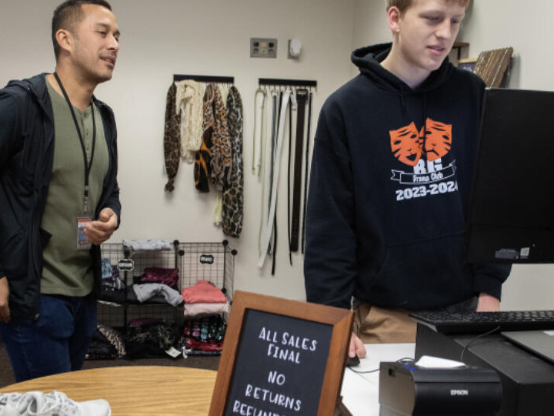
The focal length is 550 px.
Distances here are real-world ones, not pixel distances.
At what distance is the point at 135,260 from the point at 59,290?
7.90ft

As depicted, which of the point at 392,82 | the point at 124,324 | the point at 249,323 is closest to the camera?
the point at 249,323

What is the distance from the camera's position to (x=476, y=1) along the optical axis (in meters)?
2.71

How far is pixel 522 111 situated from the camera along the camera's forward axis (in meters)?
1.08

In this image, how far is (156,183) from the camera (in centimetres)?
412

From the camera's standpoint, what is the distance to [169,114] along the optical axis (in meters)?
4.00

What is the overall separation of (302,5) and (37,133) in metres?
3.01

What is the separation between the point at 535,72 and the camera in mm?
2327

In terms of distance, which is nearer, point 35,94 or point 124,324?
point 35,94

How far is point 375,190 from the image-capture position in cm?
152

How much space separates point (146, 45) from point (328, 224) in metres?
2.96

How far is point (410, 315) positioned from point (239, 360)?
64 cm

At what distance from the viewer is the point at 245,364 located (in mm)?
967

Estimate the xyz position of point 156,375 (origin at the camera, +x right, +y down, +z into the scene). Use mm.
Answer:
(-314, 436, 1424)

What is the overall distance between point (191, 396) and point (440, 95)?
105 centimetres

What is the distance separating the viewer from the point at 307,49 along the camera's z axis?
4263 millimetres

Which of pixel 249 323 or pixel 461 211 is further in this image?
pixel 461 211

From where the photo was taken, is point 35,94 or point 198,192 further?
point 198,192

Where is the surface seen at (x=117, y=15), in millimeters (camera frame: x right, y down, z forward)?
(-1136, -1363, 3922)

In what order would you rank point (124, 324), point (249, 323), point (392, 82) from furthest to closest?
point (124, 324), point (392, 82), point (249, 323)

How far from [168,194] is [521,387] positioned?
136 inches

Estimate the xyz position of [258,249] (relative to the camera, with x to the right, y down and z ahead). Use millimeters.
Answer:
(-150, 330, 4336)

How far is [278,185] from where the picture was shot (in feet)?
14.1
